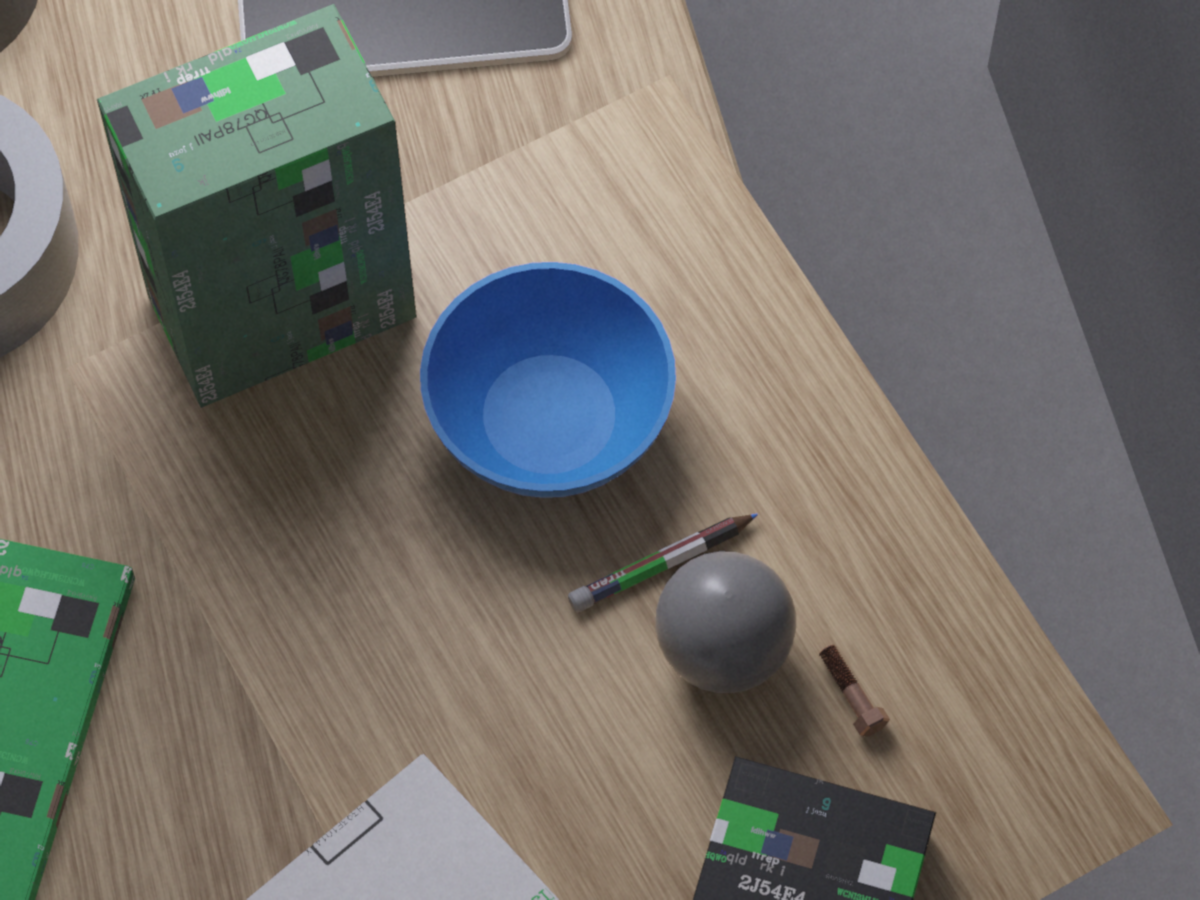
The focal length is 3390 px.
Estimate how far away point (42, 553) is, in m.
1.391
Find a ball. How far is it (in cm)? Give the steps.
Pixel: (725, 622)
Edge pixels: (726, 552), (726, 692)
Size in pixels = 692 - 552 = 140 px
Real size ≈ 5.6 cm
Depth = focal length * real size / size in pixels = 3390 * 5.6 / 140 = 135.6 cm
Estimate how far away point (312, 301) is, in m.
1.396
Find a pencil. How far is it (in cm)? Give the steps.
Pixel: (658, 562)
Edge pixels: (570, 604), (755, 514)
Size in pixels = sqrt((755 - 570)^2 + (604 - 514)^2) = 206 px
Real size ≈ 8.7 cm
Depth = focal length * real size / size in pixels = 3390 * 8.7 / 206 = 143.2 cm
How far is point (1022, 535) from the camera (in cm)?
228.1
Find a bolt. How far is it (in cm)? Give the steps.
Pixel: (854, 694)
Edge pixels: (825, 647), (877, 731)
Size in pixels = sqrt((877 - 825)^2 + (731 - 647)^2) = 99 px
Real size ≈ 4.2 cm
Depth = focal length * real size / size in pixels = 3390 * 4.2 / 99 = 143.8 cm
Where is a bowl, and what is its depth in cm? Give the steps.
Pixel: (547, 378)
Edge pixels: (461, 464), (634, 291)
Size in pixels = sqrt((634 - 461)^2 + (464 - 291)^2) = 245 px
Real size ≈ 10.6 cm
Depth = focal length * real size / size in pixels = 3390 * 10.6 / 245 = 146.7 cm
